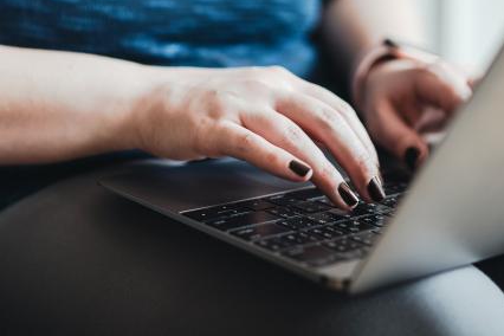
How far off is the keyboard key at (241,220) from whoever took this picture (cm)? About 70.0 centimeters from the camera.
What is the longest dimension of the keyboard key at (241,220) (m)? 0.047 meters.
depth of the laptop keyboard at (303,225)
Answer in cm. Depth: 69.0 centimeters.
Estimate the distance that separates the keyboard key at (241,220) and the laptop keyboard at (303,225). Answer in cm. Around 4.1 centimeters.
